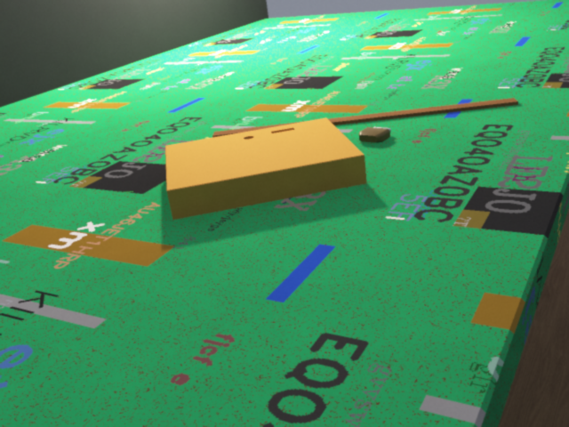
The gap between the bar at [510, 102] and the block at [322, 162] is 50 mm.
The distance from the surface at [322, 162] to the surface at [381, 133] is 112 mm.
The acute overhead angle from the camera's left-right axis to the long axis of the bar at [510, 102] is 2°.
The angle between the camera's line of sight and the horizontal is 23°.
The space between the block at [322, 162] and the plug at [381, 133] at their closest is 23 mm.
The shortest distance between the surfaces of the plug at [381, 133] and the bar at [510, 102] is 41 mm.
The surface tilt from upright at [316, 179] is 0°.
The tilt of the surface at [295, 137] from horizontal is 0°.
